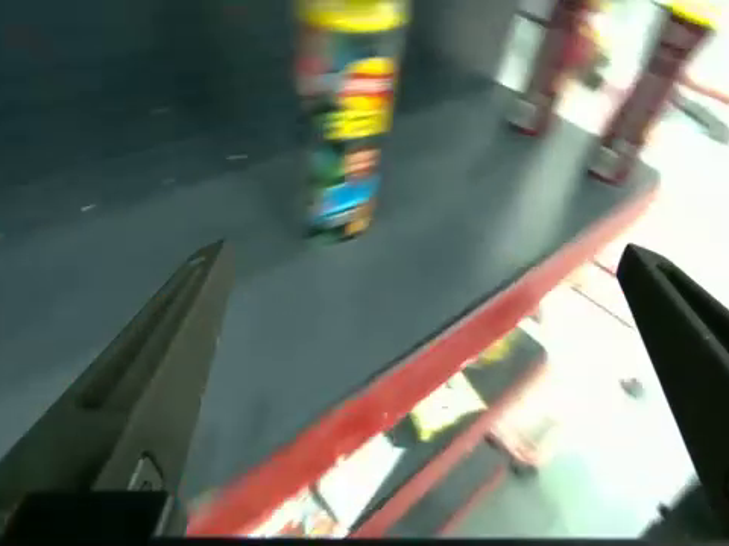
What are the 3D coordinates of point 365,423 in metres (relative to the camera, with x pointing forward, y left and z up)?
(0.359, 0.000, -0.110)

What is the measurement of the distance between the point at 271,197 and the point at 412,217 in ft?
0.470

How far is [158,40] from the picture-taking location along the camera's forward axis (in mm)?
418

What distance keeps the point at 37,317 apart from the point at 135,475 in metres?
0.362

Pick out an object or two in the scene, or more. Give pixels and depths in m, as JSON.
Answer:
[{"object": "green-blue can", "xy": [345, 123], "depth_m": 0.389}]

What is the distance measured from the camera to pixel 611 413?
1.471 meters

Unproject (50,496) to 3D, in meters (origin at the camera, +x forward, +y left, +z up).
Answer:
(0.065, 0.040, -0.029)

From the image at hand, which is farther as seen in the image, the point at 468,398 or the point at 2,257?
the point at 468,398

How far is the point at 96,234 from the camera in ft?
1.462

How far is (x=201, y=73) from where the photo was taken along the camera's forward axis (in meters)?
0.459

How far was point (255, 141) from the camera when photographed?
21.19 inches

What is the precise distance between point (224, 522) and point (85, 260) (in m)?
0.251

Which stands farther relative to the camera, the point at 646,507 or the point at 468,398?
the point at 646,507

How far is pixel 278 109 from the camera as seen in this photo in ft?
1.756

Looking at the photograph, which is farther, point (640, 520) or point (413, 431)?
point (640, 520)

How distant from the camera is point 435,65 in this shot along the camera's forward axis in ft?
2.195

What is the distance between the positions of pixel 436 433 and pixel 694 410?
736 millimetres

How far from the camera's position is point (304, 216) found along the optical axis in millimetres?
492
